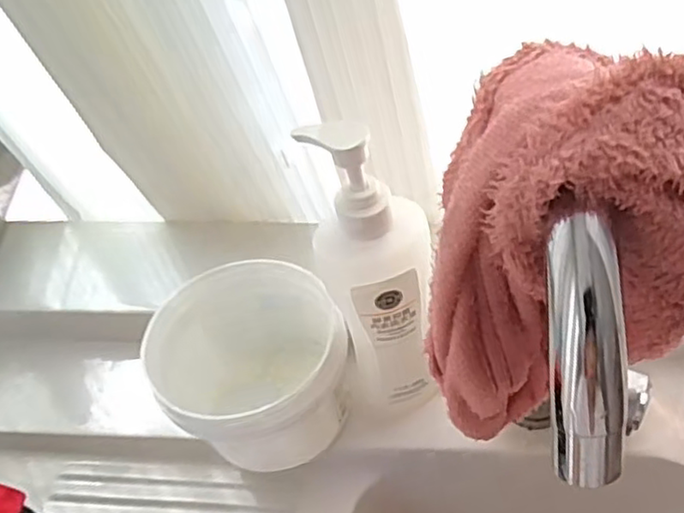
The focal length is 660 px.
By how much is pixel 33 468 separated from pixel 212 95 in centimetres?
31.1

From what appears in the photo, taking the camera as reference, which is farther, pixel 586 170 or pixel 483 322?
pixel 483 322

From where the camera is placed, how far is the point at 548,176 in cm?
17.1

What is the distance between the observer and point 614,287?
0.580ft

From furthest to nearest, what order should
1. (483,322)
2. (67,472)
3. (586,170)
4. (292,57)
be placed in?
(67,472), (292,57), (483,322), (586,170)

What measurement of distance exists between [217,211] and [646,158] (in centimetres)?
46.5

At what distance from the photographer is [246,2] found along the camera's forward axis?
0.420 meters

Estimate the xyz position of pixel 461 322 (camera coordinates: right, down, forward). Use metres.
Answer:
(0.045, 0.025, 0.235)

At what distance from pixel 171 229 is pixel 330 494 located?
28.0cm

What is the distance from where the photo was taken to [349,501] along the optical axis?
46.9 cm

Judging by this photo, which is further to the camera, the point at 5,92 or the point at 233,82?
the point at 5,92

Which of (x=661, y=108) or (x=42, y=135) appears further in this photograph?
(x=42, y=135)

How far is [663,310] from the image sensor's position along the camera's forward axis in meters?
0.204

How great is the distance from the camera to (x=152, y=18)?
0.430 m

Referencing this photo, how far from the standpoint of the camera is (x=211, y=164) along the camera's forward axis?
53.2cm

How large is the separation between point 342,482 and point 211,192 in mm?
254

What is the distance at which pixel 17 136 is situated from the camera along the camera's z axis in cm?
58.2

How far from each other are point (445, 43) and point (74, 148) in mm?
351

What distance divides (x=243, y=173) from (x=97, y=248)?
8.77 inches

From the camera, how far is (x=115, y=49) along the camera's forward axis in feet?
1.478

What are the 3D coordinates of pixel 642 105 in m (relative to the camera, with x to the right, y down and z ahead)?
(0.083, -0.041, 0.171)

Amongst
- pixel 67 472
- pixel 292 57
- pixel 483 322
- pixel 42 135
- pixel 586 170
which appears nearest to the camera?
pixel 586 170

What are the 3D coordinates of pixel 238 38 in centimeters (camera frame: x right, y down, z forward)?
(-5.7, -13.1, 43.7)
